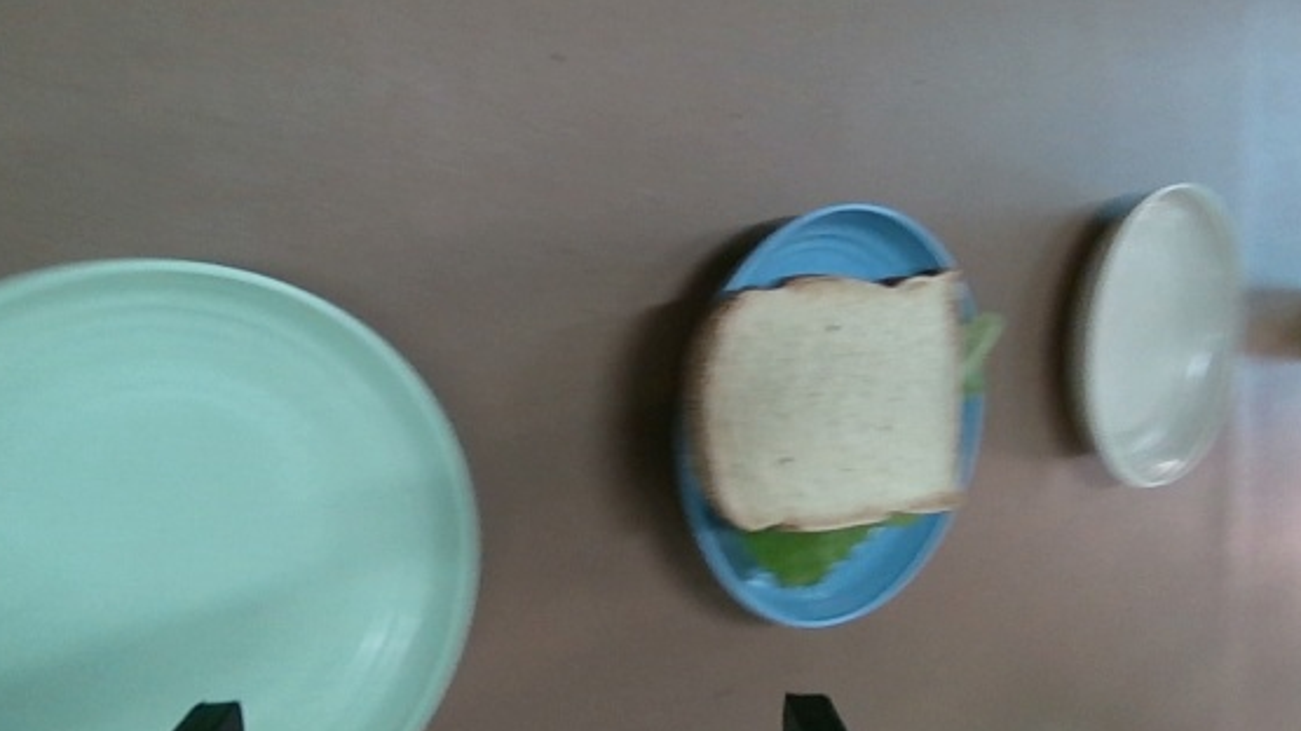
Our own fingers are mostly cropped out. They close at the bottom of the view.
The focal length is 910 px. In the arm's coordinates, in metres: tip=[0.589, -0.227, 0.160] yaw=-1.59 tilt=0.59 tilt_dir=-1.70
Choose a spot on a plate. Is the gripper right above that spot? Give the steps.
Plate: pixel (130, 493)
Spot straight below the gripper: (270, 507)
Error right in the picture ≈ -0.042 m
Error up in the picture ≈ 0.011 m
Picture right, in the arm's axes = (cos(yaw), sin(yaw)) = (cos(-1.59), sin(-1.59)) = (-0.019, -1.000)
Picture up, in the arm's axes = (-sin(yaw), cos(yaw)) = (1.000, -0.019)
Move = error right × picture right + error up × picture up = -0.042 × (-0.019, -1.000) + 0.011 × (1.000, -0.019) = (0.012, 0.042) m
New position = tip + move = (0.589, -0.227) + (0.012, 0.042) = (0.601, -0.185) m
Distance to move = √(0.012² + 0.042²) = 0.044 m
Lined up (within 0.02 m)? 0.044 ≥ 0.02, so no
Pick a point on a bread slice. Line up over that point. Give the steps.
Bread slice: pixel (821, 399)
Spot straight below the gripper: (270, 507)
Error right in the picture ≈ 0.212 m
Error up in the picture ≈ 0.018 m
Picture right, in the arm's axes = (cos(yaw), sin(yaw)) = (cos(-1.59), sin(-1.59)) = (-0.019, -1.000)
Picture up, in the arm's axes = (-sin(yaw), cos(yaw)) = (1.000, -0.019)
Move = error right × picture right + error up × picture up = 0.212 × (-0.019, -1.000) + 0.018 × (1.000, -0.019) = (0.014, -0.212) m
New position = tip + move = (0.589, -0.227) + (0.014, -0.212) = (0.603, -0.439) m
Distance to move = √(0.014² + (-0.212)²) = 0.212 m
Lined up to begin with (within 0.02 m)? 0.212 ≥ 0.02, so no
